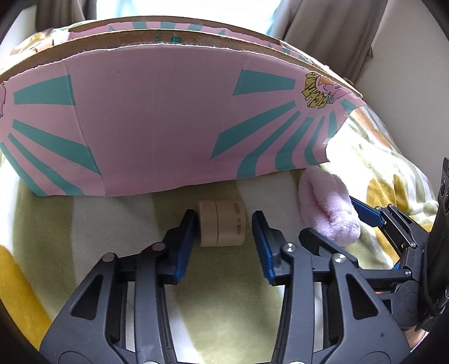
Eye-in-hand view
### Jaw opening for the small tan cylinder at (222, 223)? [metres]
0.030 metres

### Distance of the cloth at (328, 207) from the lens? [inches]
4.7 inches

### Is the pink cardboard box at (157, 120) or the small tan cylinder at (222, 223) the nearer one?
the pink cardboard box

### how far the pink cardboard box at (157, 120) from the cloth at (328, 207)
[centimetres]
13.4 centimetres

